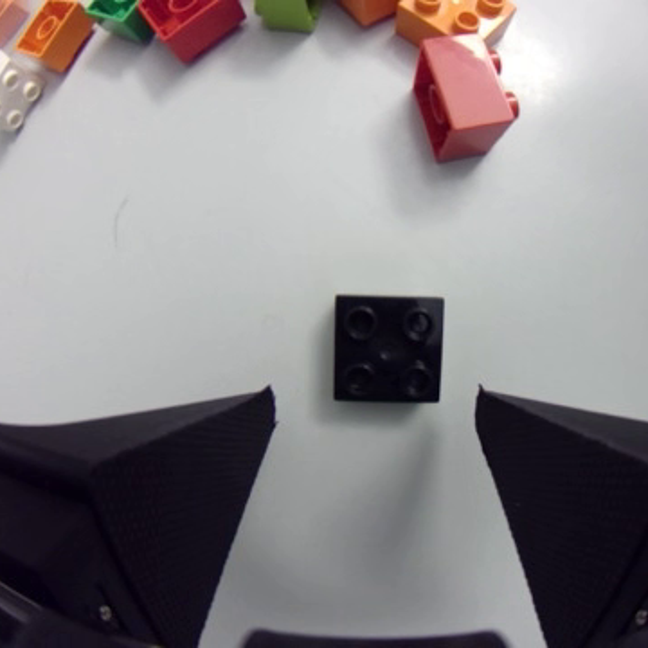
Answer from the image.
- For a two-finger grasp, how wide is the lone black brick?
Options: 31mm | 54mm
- 31mm
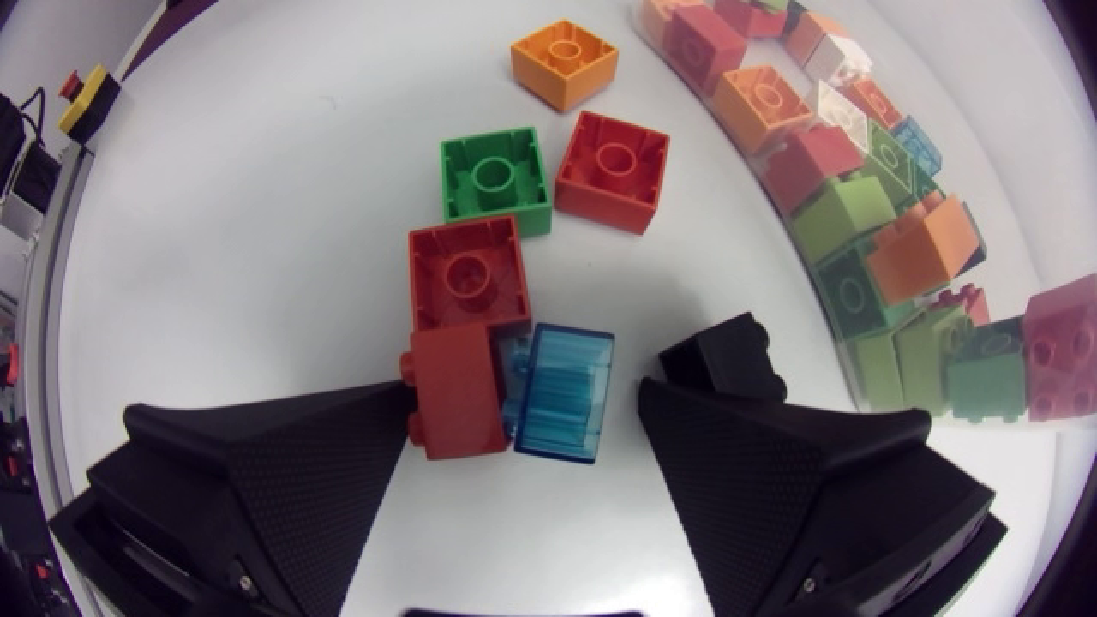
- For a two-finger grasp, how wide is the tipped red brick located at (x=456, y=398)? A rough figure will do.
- 20mm
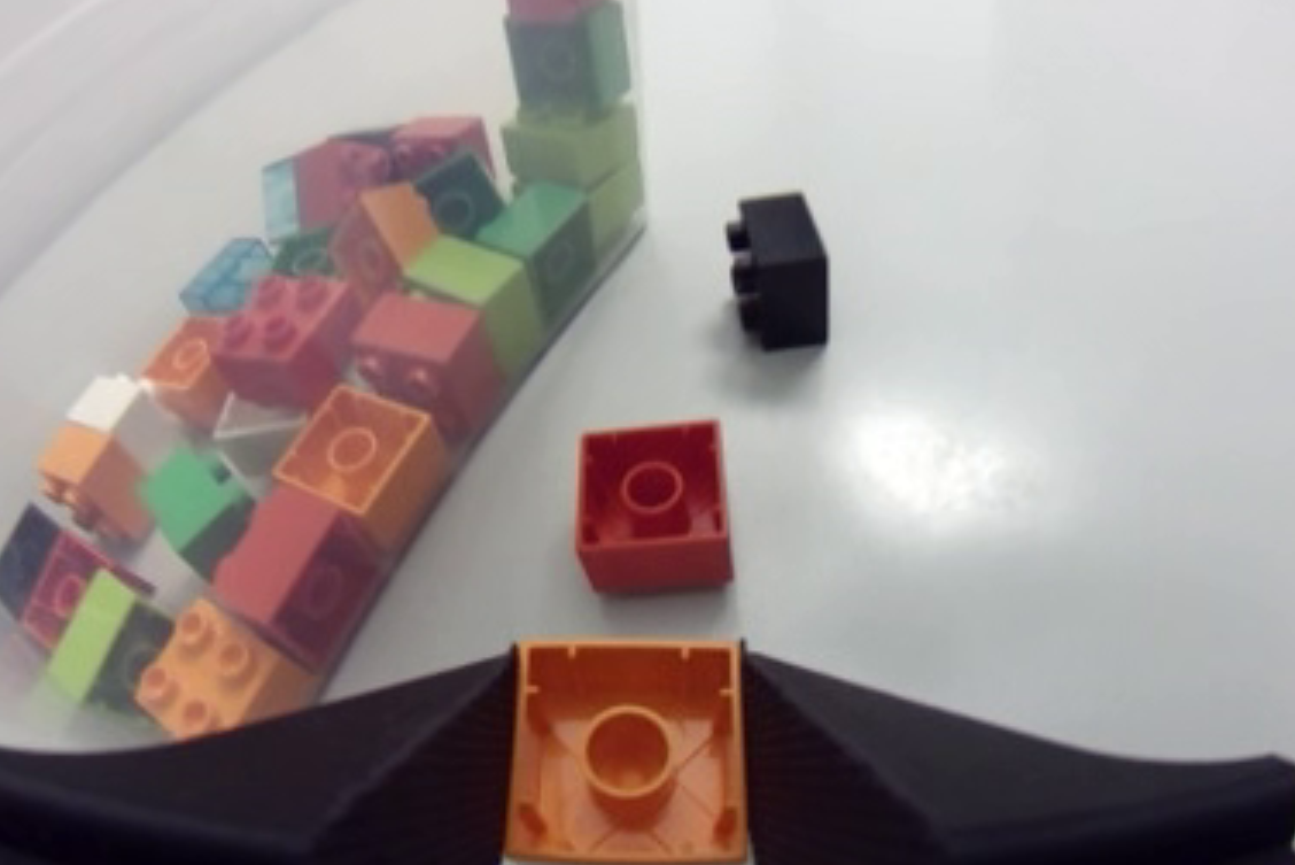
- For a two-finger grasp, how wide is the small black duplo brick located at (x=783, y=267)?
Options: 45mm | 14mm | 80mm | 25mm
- 25mm
